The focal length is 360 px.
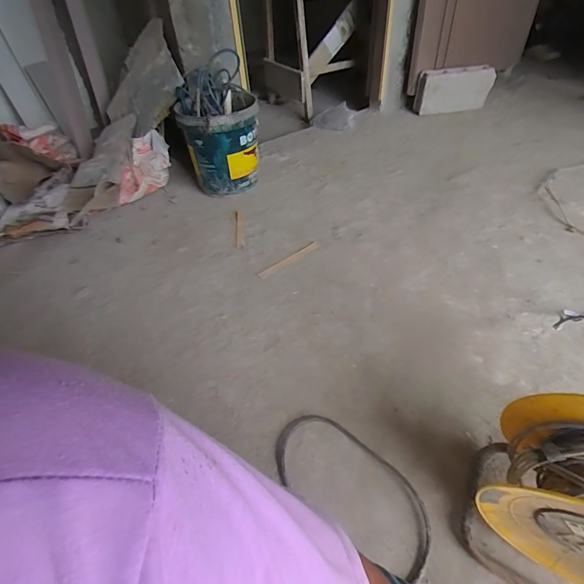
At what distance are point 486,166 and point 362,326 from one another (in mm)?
1128

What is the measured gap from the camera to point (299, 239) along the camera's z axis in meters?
1.25

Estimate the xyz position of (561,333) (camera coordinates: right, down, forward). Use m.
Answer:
(0.662, 0.102, 0.884)

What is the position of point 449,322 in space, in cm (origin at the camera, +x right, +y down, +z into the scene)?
(41.3, 8.1, 94.4)

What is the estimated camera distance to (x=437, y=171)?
1544 millimetres

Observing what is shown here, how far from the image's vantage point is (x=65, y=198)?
155.4 centimetres

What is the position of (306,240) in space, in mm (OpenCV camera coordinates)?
(51, -178, 1243)

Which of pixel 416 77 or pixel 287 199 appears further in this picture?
pixel 416 77

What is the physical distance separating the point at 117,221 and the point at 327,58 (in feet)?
5.55

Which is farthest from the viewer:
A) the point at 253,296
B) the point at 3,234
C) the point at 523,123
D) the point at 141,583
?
the point at 523,123

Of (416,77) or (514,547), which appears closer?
(514,547)

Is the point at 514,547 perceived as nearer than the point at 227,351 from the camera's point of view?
Yes

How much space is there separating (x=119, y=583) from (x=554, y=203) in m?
1.62

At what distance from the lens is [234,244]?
4.204 feet

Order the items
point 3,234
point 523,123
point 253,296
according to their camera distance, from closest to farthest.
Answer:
point 253,296 → point 3,234 → point 523,123

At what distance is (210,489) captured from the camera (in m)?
0.15

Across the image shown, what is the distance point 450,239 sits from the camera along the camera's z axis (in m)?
1.18

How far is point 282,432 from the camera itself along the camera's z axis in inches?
29.63

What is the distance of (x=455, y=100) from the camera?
81.48 inches

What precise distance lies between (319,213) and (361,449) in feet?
2.92

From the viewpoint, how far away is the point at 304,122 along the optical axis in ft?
7.19

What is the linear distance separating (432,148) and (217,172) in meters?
1.04

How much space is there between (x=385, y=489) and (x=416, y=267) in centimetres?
63.5
